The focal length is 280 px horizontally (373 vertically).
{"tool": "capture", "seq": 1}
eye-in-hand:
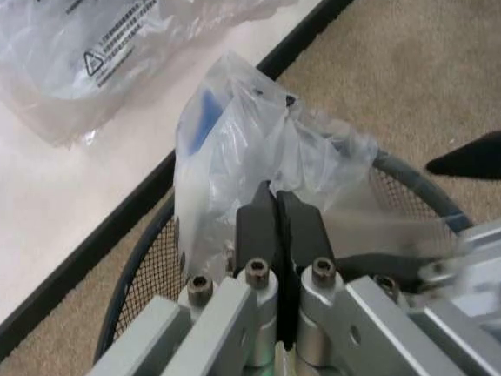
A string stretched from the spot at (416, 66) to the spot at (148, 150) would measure 0.488 metres.
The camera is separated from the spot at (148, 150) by 0.462 metres.
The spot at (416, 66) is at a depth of 0.520 metres.
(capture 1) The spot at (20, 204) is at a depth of 0.373 metres.
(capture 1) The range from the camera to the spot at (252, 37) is 0.492 metres.
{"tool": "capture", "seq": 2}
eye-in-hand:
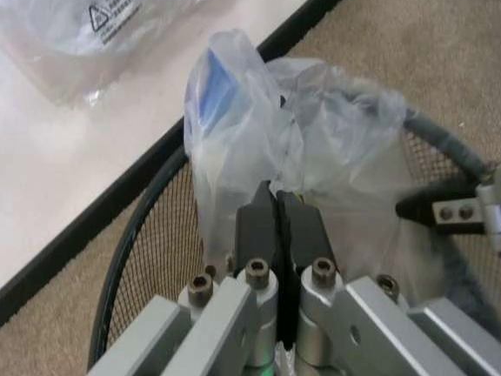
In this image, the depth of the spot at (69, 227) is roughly 0.460 metres.
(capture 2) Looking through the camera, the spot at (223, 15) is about 0.442 metres away.
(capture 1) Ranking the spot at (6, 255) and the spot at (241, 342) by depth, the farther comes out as the spot at (6, 255).
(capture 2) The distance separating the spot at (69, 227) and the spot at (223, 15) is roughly 0.356 metres.
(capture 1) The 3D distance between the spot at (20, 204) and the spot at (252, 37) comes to 0.395 metres.
